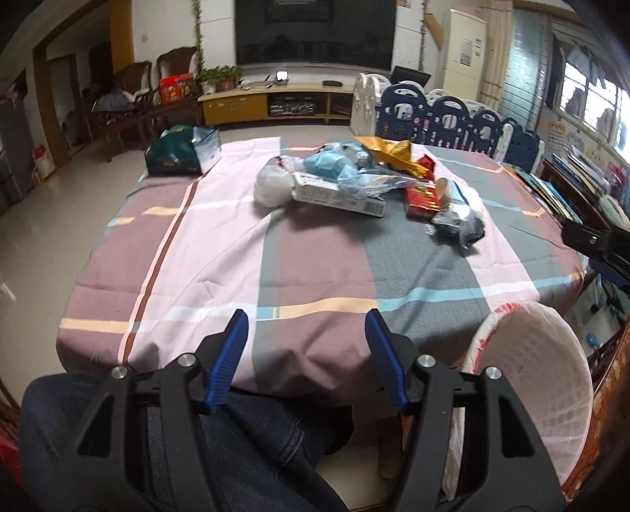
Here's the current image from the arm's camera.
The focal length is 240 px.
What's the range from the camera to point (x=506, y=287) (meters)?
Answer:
I'd estimate 0.244 m.
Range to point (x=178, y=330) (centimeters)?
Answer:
20.1 cm or so.
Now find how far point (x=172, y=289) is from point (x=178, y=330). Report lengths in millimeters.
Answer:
Close to 61 mm.
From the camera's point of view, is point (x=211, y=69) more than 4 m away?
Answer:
no
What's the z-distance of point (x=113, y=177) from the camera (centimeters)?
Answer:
It's 159.2 cm away.
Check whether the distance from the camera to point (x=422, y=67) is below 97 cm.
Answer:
no
